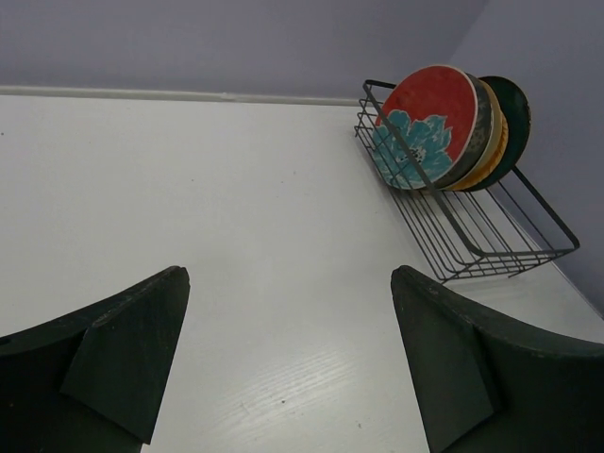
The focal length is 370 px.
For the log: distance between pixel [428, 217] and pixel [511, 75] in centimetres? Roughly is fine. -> around 41 cm
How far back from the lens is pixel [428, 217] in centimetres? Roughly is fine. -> around 67 cm
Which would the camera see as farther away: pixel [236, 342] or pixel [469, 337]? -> pixel [236, 342]
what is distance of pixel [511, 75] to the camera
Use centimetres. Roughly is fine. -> around 80 cm
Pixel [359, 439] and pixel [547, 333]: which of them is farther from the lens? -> pixel [359, 439]
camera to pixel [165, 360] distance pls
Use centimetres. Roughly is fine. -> around 13 cm
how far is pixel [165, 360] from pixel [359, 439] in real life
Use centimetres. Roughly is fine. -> around 33 cm
